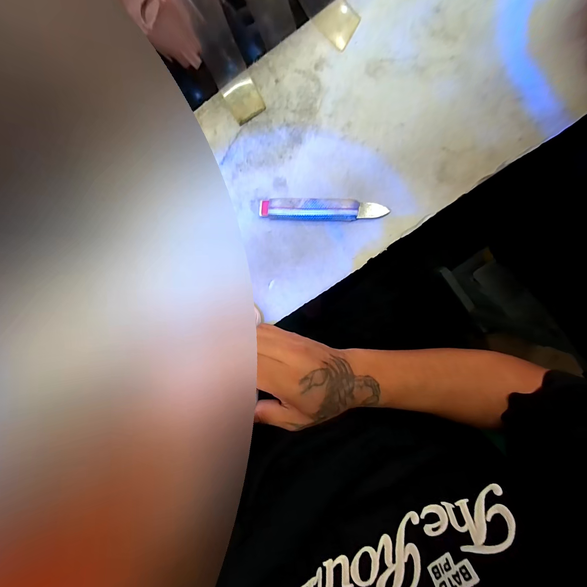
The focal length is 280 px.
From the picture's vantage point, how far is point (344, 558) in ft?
0.733

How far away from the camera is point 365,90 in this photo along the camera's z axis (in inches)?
14.23

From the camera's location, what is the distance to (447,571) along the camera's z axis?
18.6cm

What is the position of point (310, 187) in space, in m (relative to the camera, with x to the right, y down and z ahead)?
(0.022, -0.140, 0.377)

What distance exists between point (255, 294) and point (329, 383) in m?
0.178

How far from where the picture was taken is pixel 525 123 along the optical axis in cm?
34.5

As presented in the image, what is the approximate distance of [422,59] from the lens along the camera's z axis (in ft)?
1.143

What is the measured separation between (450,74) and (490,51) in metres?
0.050

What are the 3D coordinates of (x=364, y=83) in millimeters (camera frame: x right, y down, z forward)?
(90, -267, 361)

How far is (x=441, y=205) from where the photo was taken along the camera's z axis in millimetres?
363

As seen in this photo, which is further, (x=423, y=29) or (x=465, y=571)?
(x=423, y=29)

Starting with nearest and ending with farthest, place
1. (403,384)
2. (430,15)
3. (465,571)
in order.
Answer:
(465,571) < (403,384) < (430,15)

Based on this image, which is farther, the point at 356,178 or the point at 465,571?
the point at 356,178

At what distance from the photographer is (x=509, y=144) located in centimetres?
35.3

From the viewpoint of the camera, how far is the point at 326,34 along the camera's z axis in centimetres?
35.7

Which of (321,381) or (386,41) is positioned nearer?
(321,381)

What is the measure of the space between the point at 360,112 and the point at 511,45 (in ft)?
0.615

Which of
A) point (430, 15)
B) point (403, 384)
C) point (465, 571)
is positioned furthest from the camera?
point (430, 15)

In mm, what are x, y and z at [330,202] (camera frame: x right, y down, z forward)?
(48, -118, 368)

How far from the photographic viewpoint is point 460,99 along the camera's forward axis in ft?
1.158

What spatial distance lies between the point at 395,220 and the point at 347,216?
0.210 ft

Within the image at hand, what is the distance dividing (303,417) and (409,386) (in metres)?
0.113

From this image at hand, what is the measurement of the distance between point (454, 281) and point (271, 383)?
0.975 meters
